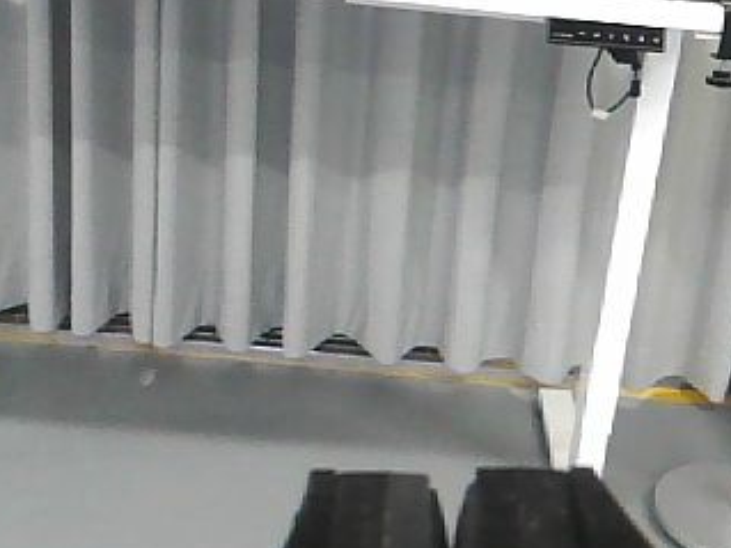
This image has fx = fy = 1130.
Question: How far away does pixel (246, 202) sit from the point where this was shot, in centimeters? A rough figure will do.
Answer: Pixel (246, 202) sits about 203 cm away.

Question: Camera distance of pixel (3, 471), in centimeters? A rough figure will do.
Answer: It's 177 cm away.

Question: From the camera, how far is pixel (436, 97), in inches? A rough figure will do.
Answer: Its depth is about 78 in.

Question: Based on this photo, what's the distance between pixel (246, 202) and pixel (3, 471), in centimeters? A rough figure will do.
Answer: Close to 59 cm.

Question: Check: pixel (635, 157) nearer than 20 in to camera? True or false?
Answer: false

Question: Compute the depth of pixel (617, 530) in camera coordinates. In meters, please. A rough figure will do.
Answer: Pixel (617, 530) sits about 0.10 m away.

